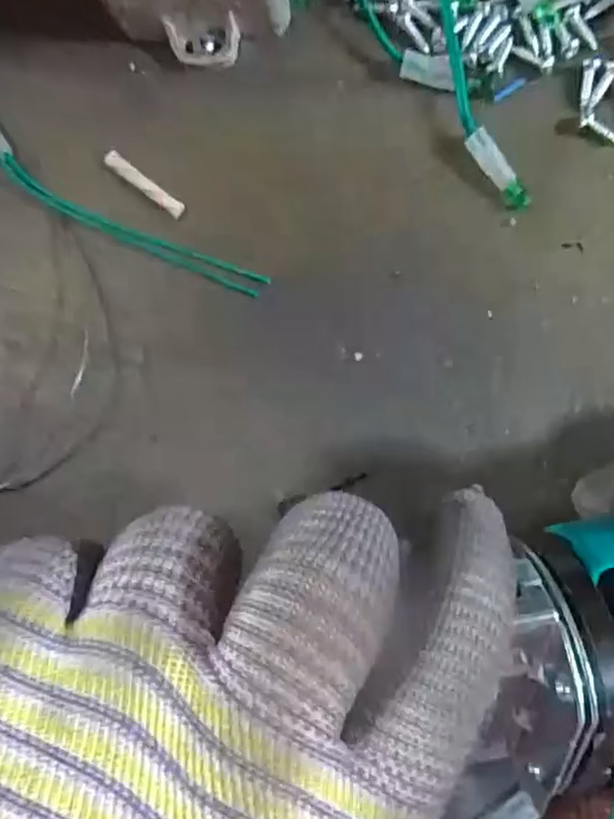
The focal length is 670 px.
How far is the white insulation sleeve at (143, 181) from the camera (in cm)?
20.2
